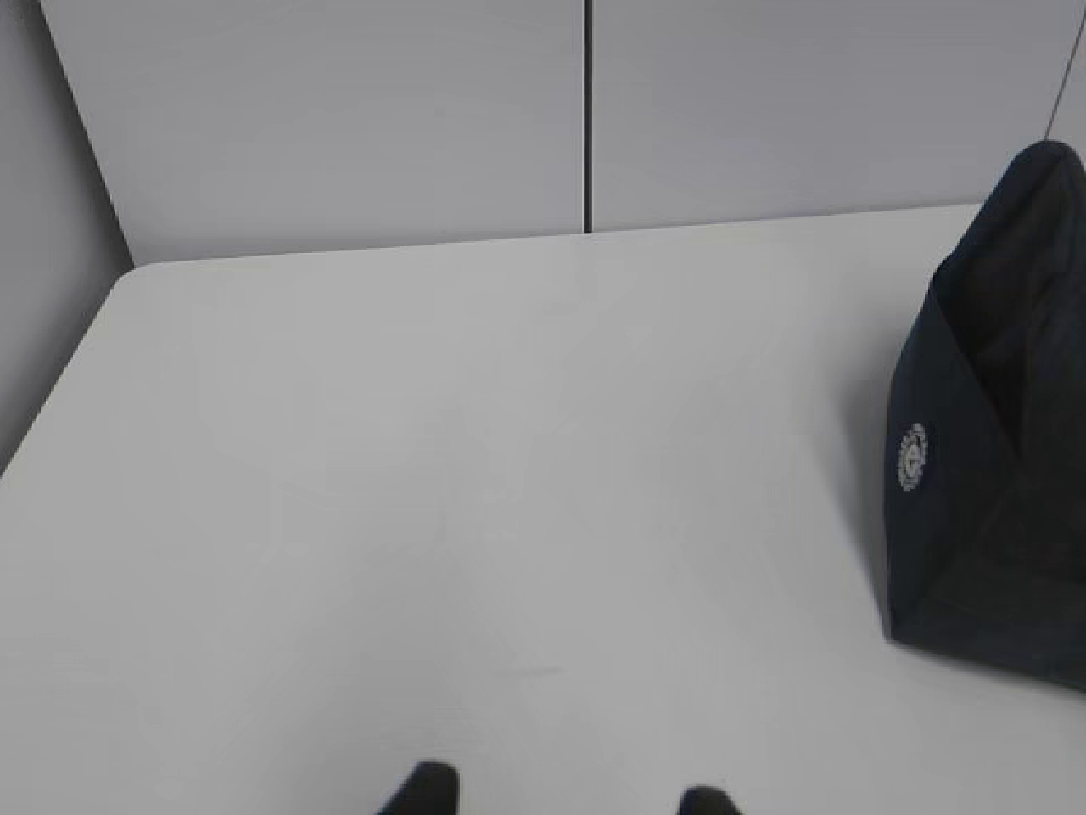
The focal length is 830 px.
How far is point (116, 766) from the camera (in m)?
0.365
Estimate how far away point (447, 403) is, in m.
0.529
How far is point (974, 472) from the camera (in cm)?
34.5
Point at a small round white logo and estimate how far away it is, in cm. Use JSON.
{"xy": [913, 445], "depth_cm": 41.4}
